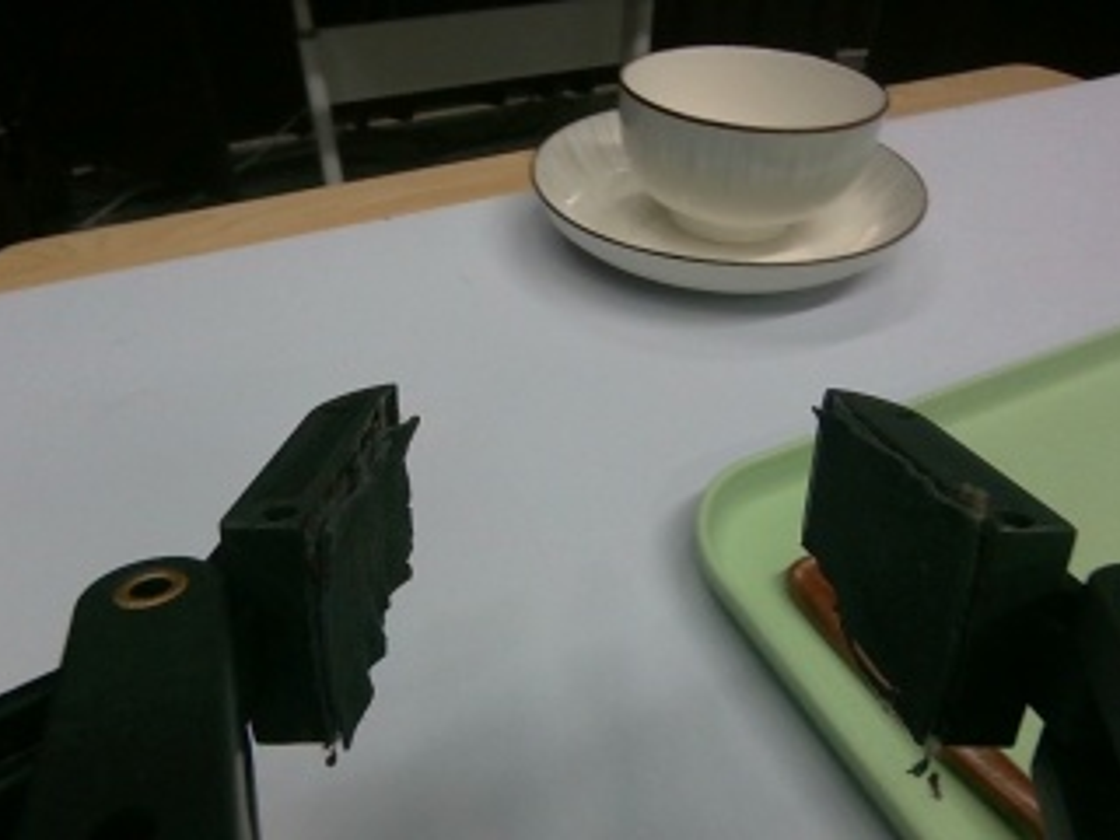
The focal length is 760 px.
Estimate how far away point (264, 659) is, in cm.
7.4
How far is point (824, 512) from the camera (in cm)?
9.7
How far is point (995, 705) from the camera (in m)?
0.07
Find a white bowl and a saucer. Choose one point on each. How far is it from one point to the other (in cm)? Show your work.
White bowl: at (799, 99), depth ≈ 36.0 cm
Saucer: at (754, 264), depth ≈ 29.2 cm
Offset across the image ≈ 10.1 cm
Depth offset = 36.0 - 29.2 = 6.8 cm
Distance = sqrt(offset across the image^2 + depth offset^2) = sqrt(10.1^2 + 6.8^2) = 12.2 cm
